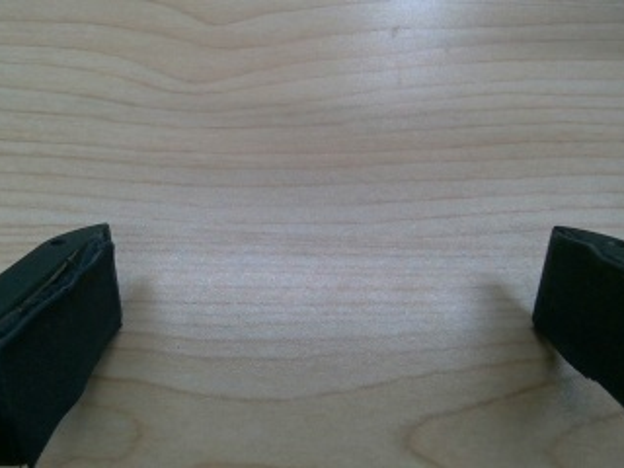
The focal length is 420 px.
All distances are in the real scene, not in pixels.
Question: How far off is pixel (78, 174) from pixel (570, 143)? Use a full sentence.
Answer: The real-world distance between pixel (570, 143) and pixel (78, 174) is approximately 13.5 cm.

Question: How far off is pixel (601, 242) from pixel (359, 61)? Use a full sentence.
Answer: The real-world distance between pixel (359, 61) and pixel (601, 242) is approximately 8.4 cm.

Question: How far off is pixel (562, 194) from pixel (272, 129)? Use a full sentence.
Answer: The real-world distance between pixel (272, 129) and pixel (562, 194) is approximately 7.9 cm.

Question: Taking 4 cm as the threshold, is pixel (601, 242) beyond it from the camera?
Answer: Yep

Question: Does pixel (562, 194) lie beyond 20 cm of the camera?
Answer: Nope

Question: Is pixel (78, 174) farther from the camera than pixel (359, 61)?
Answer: Nope

